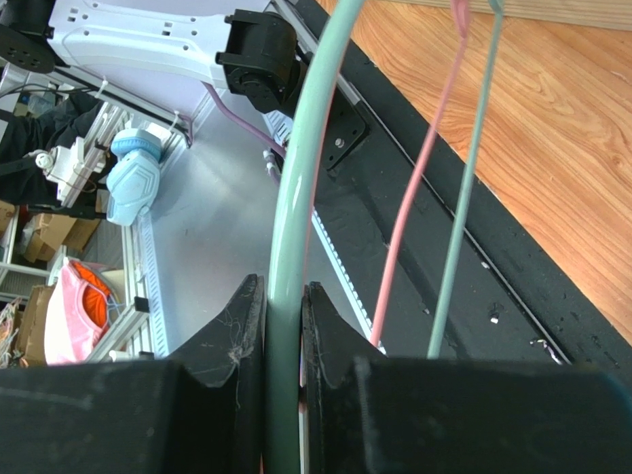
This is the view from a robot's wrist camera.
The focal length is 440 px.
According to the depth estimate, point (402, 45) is 49.4 centimeters from the camera.
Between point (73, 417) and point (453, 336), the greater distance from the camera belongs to point (453, 336).
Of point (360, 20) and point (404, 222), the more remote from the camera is point (360, 20).
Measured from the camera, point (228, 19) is 44.8 centimeters away.
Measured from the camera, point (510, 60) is 39.5 centimeters away.
